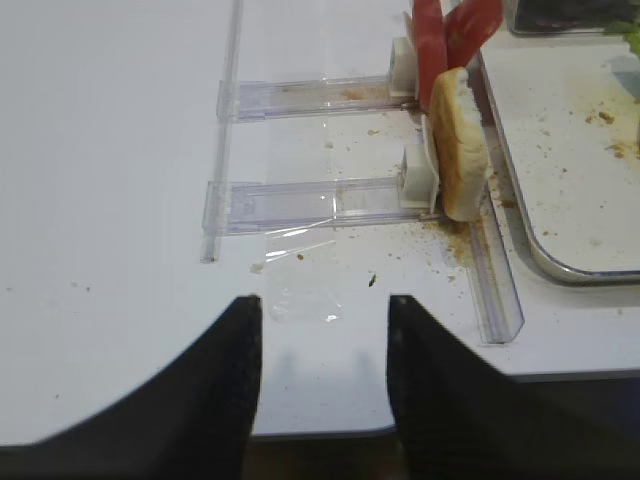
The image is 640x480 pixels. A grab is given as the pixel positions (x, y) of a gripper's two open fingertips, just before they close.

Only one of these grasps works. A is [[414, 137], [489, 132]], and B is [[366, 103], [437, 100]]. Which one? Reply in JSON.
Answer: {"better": "A", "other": "finger_hits_object"}

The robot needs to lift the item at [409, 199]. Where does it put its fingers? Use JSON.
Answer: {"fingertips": [[401, 153], [504, 136]]}

